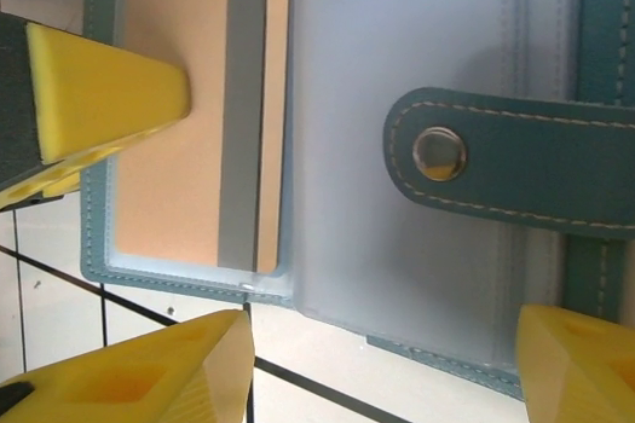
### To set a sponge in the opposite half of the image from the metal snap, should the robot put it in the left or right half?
Left.

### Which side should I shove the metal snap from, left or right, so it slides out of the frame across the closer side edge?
Left.

